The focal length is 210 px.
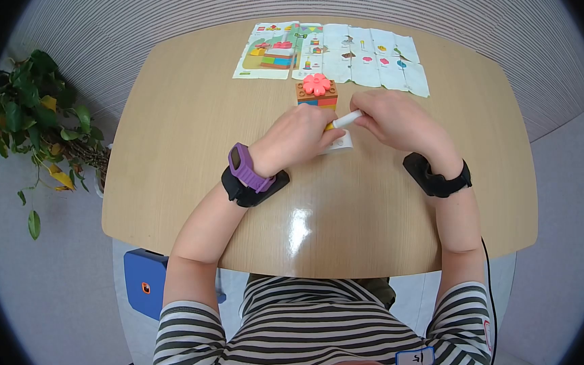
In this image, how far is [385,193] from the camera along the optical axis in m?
0.318

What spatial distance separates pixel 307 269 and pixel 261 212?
116 mm

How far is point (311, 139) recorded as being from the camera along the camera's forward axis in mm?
237

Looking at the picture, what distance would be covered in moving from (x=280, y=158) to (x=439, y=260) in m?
0.325

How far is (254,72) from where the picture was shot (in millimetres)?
384

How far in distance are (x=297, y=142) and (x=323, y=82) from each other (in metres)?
0.123

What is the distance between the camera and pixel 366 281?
0.378m

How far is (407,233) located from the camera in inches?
11.92

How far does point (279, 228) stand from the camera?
0.324 m

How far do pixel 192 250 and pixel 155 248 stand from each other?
16.9cm

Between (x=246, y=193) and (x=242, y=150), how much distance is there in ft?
0.168

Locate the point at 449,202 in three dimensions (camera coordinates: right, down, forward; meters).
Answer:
(0.200, 0.026, 0.210)

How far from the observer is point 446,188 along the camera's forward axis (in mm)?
202

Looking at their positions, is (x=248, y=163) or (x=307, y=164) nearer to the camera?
(x=248, y=163)

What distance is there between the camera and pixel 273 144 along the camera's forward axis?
0.232 m

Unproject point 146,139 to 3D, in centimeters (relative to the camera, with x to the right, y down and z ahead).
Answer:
(-32.7, -9.5, 37.7)

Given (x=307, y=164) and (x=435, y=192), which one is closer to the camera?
(x=435, y=192)

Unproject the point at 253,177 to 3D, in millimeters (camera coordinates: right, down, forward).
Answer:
(-42, -5, 221)

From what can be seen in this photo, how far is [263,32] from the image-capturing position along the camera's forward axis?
16.10 inches

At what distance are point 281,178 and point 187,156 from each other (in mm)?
204
